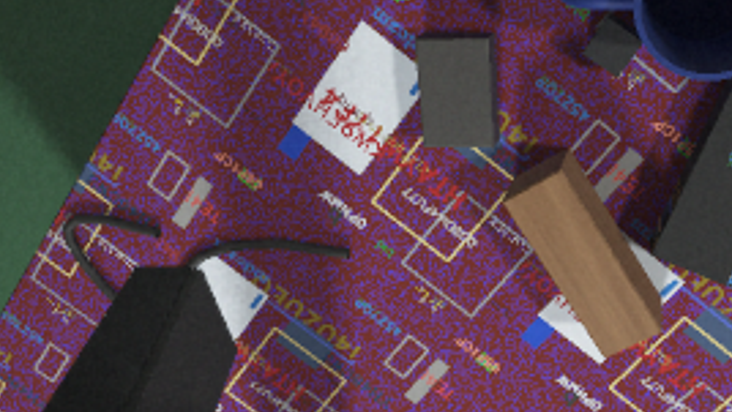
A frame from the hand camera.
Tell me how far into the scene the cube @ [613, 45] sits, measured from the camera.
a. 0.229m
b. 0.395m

b.

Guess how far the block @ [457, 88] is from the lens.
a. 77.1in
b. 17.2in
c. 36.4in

b.

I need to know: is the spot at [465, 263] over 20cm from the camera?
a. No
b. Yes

b.

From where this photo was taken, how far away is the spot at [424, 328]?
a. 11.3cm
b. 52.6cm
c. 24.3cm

b.

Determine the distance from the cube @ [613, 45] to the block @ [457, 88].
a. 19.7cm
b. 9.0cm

b.

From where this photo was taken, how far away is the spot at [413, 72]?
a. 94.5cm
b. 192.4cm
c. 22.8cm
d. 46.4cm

d.

